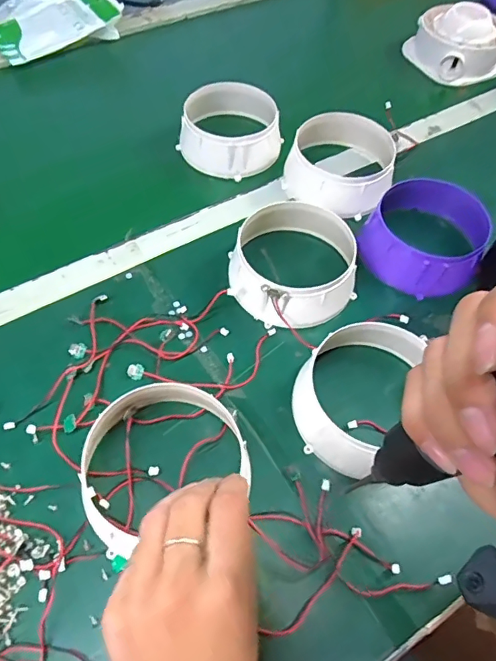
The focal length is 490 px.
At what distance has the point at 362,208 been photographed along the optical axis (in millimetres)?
544

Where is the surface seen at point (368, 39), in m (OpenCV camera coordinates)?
(0.317, -0.764, 1.275)

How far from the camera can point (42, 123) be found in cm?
76.5

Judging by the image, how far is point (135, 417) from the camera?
0.402 metres

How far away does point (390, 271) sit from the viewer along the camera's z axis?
0.499 metres

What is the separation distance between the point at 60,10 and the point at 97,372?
0.613 m

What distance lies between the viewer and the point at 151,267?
500mm

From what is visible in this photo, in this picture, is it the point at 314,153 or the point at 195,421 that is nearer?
the point at 195,421

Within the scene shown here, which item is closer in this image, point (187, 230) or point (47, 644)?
point (47, 644)

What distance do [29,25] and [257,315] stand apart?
59.9 centimetres

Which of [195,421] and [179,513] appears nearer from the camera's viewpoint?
[179,513]

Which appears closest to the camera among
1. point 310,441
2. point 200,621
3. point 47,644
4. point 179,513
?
point 200,621

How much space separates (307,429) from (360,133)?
1.244 ft

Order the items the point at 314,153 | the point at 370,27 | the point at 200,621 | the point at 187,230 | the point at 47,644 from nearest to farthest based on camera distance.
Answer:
the point at 200,621 → the point at 47,644 → the point at 187,230 → the point at 314,153 → the point at 370,27

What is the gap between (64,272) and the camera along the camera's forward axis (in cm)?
49.1

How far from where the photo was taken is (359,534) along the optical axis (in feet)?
1.201

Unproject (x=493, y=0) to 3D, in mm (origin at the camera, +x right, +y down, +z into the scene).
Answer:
(474, -638, 939)

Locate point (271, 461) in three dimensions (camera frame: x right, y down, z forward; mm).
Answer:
(19, 107, 398)

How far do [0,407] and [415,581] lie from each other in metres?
0.352

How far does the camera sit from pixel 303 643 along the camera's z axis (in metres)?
0.342

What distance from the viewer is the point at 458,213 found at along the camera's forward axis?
1.755 feet

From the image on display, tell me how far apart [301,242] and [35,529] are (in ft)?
1.212
